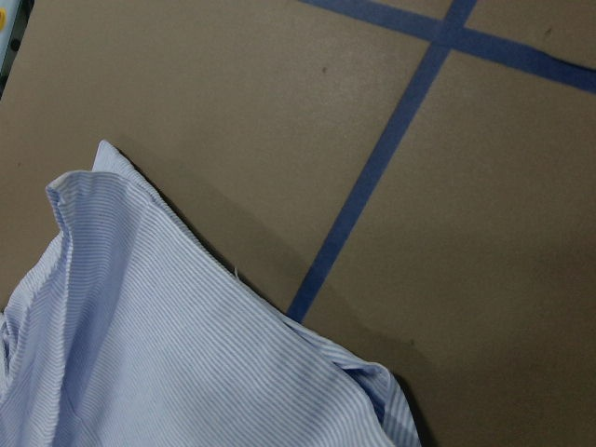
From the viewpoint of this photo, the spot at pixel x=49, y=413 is 297 mm away.
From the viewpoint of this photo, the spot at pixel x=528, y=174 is 166 mm away.
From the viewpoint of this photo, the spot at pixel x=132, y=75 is 314 mm away.
